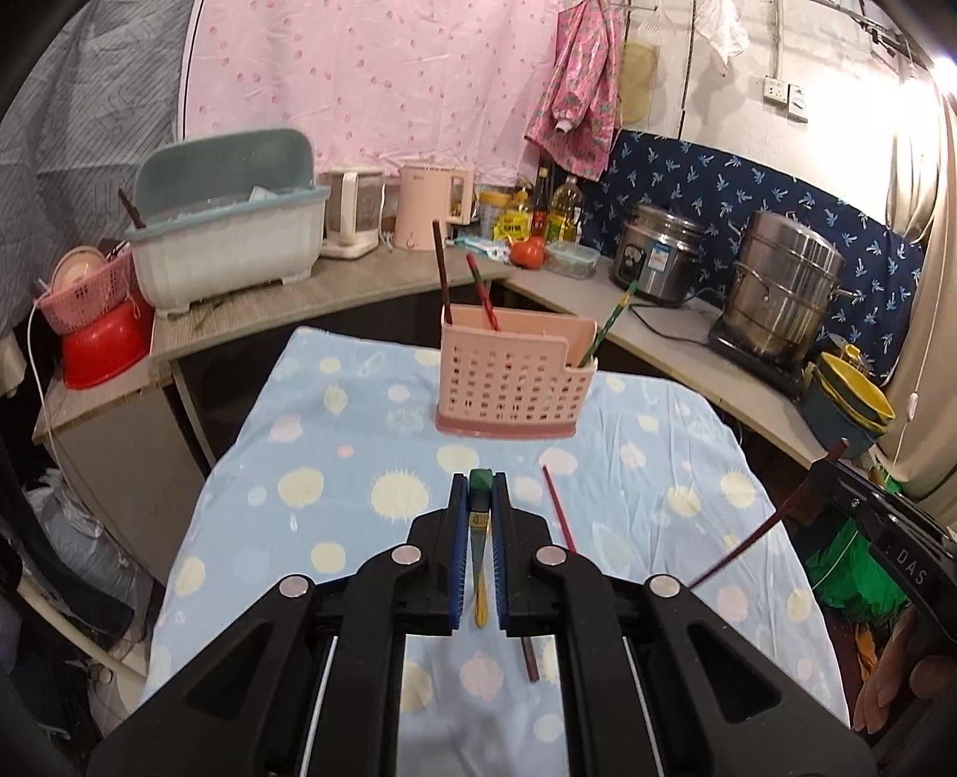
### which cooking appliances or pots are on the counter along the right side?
a rice cooker and a tall steamer pot

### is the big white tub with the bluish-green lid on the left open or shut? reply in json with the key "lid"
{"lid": "open"}

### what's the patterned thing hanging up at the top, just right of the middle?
it's a pink piece of clothing with a floral pattern, like a smock or apron with sleeves.

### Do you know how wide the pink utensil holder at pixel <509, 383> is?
Approx. 7 inches.

